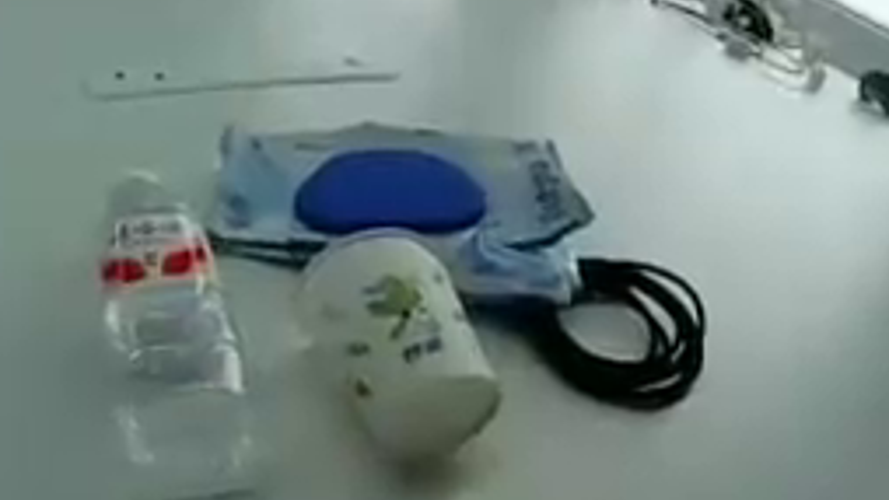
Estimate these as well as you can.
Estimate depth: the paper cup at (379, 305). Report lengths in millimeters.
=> 288 mm, roughly.
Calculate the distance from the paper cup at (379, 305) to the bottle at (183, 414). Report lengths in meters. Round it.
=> Just about 0.09 m.
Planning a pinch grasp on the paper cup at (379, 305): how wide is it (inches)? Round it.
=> roughly 2 in
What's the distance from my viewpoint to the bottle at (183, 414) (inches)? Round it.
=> About 9 in from the camera.
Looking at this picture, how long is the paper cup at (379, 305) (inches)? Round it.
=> Approximately 4 in.
